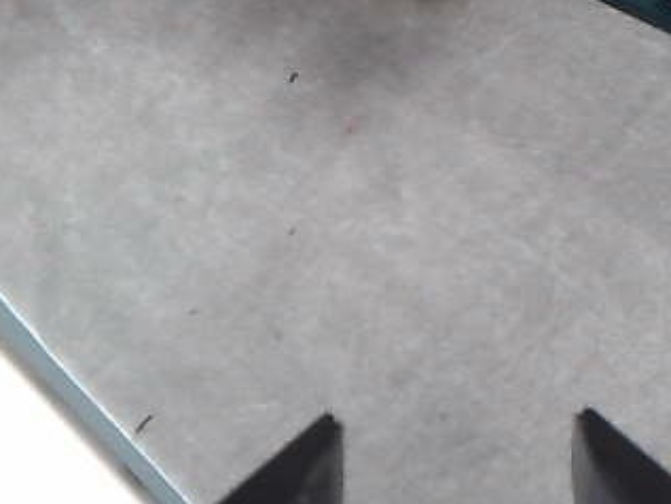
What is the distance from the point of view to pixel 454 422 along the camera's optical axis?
32.6 cm

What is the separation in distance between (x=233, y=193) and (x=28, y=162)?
11.5cm

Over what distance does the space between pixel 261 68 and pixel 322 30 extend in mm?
32

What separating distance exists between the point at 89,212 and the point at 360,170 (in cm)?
12.7

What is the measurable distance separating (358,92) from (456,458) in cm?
16.4

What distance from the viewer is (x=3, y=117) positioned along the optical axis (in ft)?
1.585

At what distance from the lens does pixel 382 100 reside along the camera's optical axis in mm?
397

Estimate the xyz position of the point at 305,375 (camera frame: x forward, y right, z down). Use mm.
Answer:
(356, -11, 45)

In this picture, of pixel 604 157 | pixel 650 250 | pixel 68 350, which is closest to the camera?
pixel 650 250

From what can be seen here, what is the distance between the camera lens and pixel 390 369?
344 millimetres

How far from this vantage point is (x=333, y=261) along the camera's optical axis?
37.3cm

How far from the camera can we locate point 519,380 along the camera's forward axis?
0.322 metres

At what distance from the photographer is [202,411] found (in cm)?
36.9

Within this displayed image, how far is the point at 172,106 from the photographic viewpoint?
442 mm

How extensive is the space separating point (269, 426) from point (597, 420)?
0.812 ft

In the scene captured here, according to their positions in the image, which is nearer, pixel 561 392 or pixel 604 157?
pixel 561 392

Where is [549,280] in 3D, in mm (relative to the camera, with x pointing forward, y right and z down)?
(333, 76, 10)

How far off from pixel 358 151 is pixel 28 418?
0.550 feet

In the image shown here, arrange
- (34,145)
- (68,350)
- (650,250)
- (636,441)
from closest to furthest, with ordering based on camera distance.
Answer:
(636,441) → (650,250) → (68,350) → (34,145)

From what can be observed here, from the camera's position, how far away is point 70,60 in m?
0.483

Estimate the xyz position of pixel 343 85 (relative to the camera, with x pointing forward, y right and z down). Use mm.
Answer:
(409, 4, -71)

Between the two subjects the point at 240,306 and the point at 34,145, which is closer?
the point at 240,306

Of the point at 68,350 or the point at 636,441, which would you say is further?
the point at 68,350
